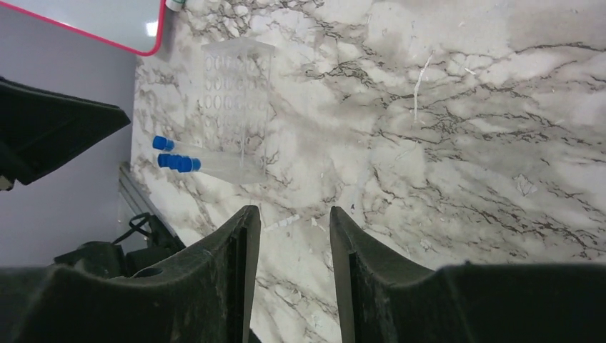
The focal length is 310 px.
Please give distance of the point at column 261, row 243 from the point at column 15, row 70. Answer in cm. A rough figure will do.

50 cm.

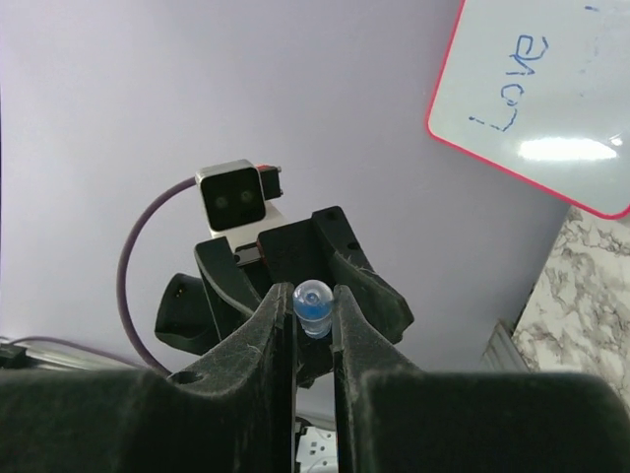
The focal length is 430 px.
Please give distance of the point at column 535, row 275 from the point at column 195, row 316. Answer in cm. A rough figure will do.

60 cm.

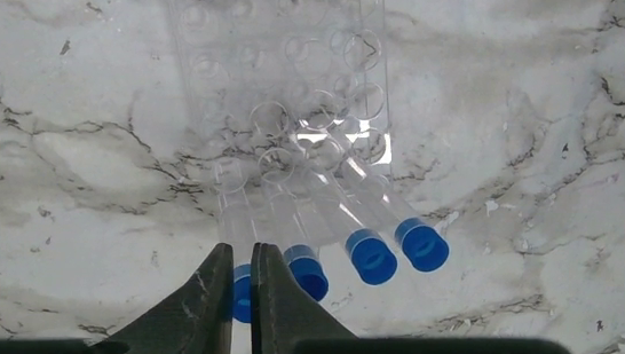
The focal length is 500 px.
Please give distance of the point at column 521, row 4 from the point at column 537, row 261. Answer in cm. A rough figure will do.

14 cm.

